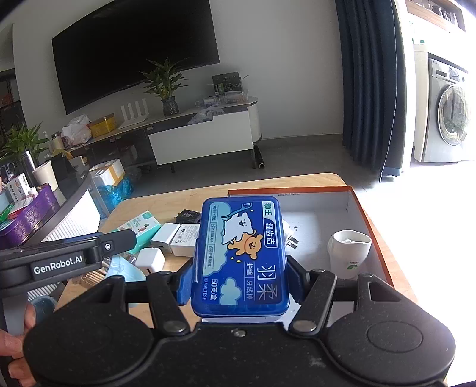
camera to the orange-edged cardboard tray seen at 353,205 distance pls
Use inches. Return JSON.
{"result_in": 13.2}
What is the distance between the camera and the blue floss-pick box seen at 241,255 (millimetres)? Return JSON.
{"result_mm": 119}
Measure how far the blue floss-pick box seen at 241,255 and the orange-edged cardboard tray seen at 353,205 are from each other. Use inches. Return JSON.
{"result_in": 11.4}
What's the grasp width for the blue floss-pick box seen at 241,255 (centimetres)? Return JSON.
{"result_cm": 5.0}
